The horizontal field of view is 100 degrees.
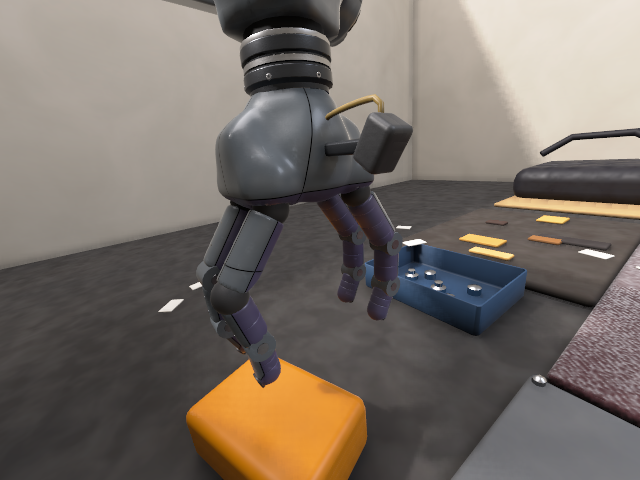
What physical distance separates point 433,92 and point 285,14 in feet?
6.421

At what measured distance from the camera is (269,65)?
158 mm

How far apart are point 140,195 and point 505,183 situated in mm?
1803

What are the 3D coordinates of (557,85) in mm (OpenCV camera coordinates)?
(1121, -729, 1272)

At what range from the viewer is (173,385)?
0.346m

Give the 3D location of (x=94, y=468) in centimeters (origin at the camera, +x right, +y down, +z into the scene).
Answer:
(-21.5, 21.8, 25.7)

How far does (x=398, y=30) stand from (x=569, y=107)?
1058 mm

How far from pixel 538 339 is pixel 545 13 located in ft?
5.423

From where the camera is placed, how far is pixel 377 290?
0.247 meters

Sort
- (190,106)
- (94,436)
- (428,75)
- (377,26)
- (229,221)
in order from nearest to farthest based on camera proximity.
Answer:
(229,221)
(94,436)
(190,106)
(377,26)
(428,75)

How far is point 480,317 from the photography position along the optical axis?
1.194ft

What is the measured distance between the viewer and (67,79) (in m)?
0.905

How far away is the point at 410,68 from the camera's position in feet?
5.945

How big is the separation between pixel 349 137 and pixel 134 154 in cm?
116.6

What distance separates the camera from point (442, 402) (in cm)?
28.6

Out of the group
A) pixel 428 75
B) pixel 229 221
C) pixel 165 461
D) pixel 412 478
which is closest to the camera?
pixel 229 221

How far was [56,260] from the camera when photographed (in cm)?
93.8

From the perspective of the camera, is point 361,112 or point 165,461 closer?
point 165,461

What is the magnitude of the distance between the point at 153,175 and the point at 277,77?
3.795 ft

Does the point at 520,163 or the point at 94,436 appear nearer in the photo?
the point at 94,436

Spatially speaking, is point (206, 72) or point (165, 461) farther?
point (206, 72)

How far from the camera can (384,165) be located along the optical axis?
13.4 centimetres

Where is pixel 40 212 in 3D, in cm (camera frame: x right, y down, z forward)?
(-96.5, -9.5, 93.0)
